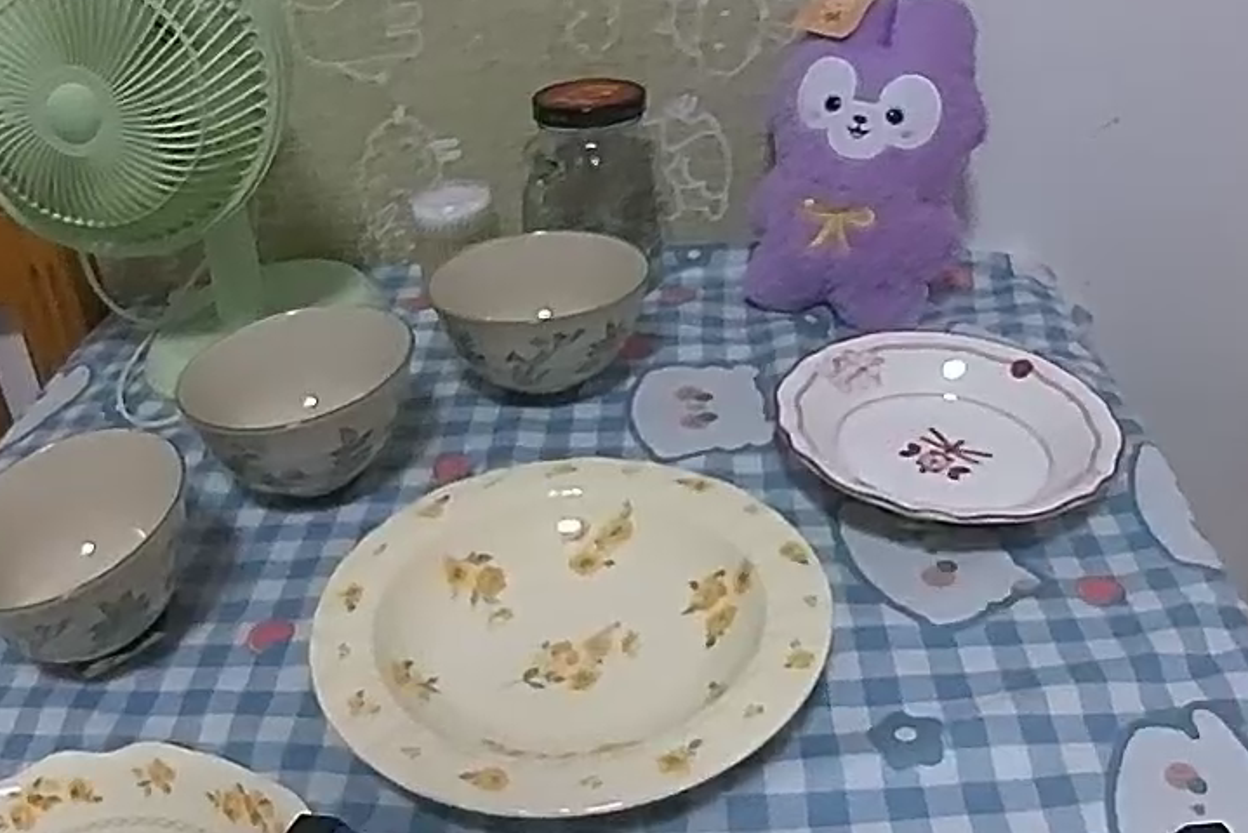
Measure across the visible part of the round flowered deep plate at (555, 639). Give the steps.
Real size ≈ 20.2 cm
Opposite edges: (311, 664), (830, 612)
Size in pixels = √((830 - 311)² + (664 - 612)²) = 522 px
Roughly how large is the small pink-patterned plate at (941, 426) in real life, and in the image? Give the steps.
Real size ≈ 17.4 cm
Opposite edges: (777, 392), (1115, 465)
Size in pixels = √((1115 - 777)² + (465 - 392)²) = 346 px
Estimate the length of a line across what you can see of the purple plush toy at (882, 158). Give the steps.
Real size ≈ 12.0 cm
Opposite edges: (773, 139), (963, 173)
Size in pixels = √((963 - 773)² + (173 - 139)²) = 193 px
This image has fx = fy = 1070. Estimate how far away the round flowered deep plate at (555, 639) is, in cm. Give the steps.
Depth = focal length × real size / size in pixels = 1070 × 20.2 / 522 = 41.4 cm
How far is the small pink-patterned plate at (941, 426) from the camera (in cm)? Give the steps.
Depth = focal length × real size / size in pixels = 1070 × 17.4 / 346 = 53.8 cm
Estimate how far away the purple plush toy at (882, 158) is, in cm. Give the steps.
Depth = focal length × real size / size in pixels = 1070 × 12.0 / 193 = 66.5 cm
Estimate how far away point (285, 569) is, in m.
0.478
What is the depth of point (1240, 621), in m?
0.458
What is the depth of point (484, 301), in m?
0.599
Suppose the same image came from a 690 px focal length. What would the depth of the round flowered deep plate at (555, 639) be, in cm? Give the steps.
Depth = focal length × real size / size in pixels = 690 × 20.2 / 522 = 26.7 cm
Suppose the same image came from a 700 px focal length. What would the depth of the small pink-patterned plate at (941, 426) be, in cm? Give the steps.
Depth = focal length × real size / size in pixels = 700 × 17.4 / 346 = 35.2 cm
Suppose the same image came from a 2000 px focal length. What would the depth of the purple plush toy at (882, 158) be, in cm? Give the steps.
Depth = focal length × real size / size in pixels = 2000 × 12.0 / 193 = 124.4 cm
